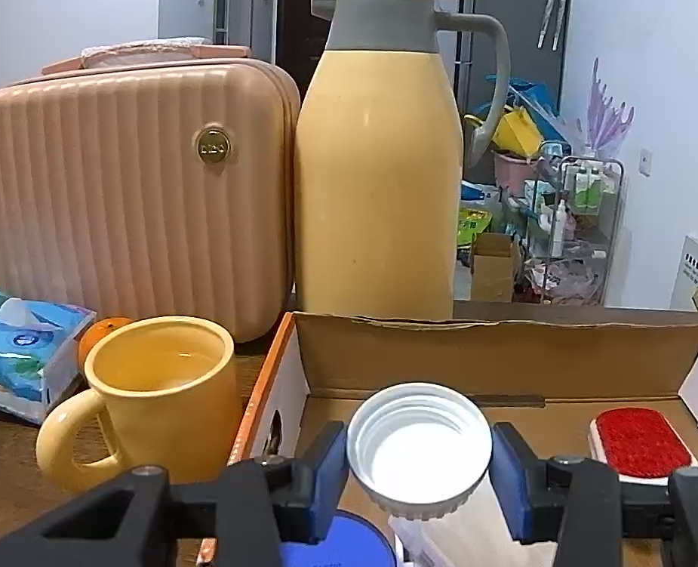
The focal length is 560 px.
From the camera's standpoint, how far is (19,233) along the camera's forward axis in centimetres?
43.9

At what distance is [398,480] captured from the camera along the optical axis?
0.459ft

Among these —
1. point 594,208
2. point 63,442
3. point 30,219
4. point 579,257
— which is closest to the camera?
point 63,442

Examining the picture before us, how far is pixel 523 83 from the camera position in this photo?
2477 millimetres

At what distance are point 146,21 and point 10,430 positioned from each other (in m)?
2.489

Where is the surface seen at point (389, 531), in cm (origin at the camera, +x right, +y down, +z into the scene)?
(2.0, 13.9, 29.5)

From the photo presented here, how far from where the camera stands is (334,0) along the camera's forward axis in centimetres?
39.8

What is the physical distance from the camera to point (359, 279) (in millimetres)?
442

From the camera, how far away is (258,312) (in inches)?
18.02

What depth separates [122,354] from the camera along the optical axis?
35.2cm

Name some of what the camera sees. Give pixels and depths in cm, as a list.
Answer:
- red-bristled brush (638, 442): 28.2 cm
- peach ribbed case (129, 201): 42.3 cm
- yellow mug (159, 398): 29.2 cm
- open cardboard box (499, 352): 39.5 cm
- white carton (484, 540): 22.2 cm
- white screw cap (419, 447): 14.8 cm

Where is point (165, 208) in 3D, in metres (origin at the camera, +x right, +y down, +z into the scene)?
(-0.145, -0.058, 0.425)

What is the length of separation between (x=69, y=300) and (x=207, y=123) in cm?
20.5

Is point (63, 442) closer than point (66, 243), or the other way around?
point (63, 442)

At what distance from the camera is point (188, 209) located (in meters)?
0.424

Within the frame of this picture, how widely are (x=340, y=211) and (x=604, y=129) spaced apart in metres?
2.000

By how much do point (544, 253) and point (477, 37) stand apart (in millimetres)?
1316

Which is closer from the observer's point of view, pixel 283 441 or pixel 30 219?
pixel 283 441
